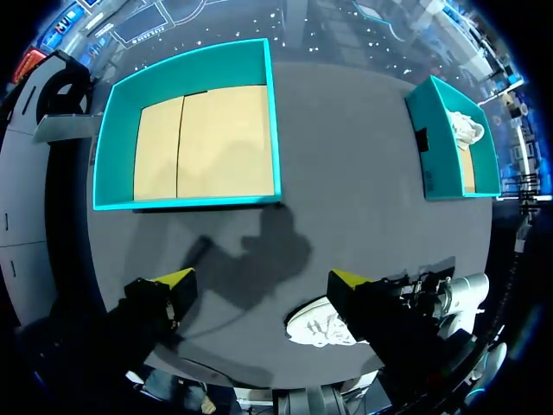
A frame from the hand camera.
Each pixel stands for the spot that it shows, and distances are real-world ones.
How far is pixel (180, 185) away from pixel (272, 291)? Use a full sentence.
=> Going straight from pixel (180, 185) to pixel (272, 291) covers 30.9 cm.
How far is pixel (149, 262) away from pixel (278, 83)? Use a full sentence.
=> A string stretched from pixel (149, 262) to pixel (278, 83) would measure 54.5 cm.
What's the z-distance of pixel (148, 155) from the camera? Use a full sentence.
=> Pixel (148, 155) appears at a camera distance of 36.9 cm.
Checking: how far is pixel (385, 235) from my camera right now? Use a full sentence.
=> From where the picture was taken, pixel (385, 235) is about 36.4 cm away.
